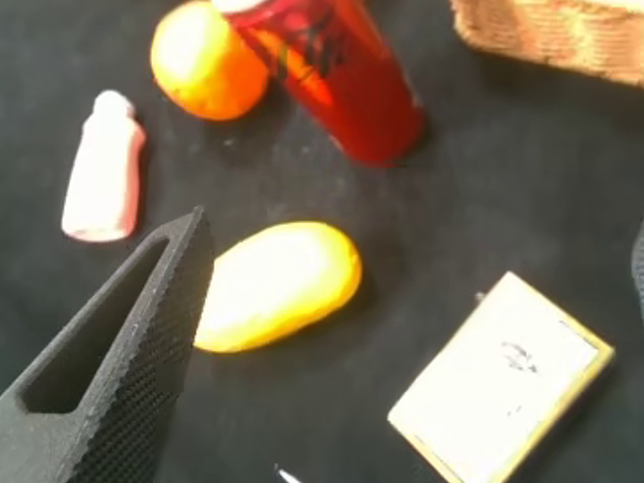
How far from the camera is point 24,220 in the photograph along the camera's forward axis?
509mm

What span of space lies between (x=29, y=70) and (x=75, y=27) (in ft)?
0.20

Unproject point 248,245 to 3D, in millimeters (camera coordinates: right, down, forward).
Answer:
(-41, 2, 339)

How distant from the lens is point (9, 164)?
0.55m

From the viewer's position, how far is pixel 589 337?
255mm

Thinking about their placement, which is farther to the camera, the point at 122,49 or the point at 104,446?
the point at 122,49

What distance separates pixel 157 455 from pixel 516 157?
0.27 meters

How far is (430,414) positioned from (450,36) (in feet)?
0.77

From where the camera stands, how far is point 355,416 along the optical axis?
31.6 cm

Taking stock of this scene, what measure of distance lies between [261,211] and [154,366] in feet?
0.99

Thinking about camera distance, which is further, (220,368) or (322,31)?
(220,368)

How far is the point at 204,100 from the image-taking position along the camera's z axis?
388 millimetres

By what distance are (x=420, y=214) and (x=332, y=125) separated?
72 mm

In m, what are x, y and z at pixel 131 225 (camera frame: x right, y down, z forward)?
(-0.136, -0.011, 0.433)

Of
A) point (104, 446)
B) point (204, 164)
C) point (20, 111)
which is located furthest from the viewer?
point (20, 111)

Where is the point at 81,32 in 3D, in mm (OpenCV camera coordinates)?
(-218, -190, 558)

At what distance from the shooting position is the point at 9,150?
0.55 metres

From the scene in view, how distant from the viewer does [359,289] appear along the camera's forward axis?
1.116 feet

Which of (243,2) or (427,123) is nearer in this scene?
(243,2)

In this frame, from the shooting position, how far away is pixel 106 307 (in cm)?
9.8

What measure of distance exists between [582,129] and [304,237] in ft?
0.53

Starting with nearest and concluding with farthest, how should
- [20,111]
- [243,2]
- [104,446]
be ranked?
[104,446] < [243,2] < [20,111]

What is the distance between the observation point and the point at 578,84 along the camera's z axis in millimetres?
313
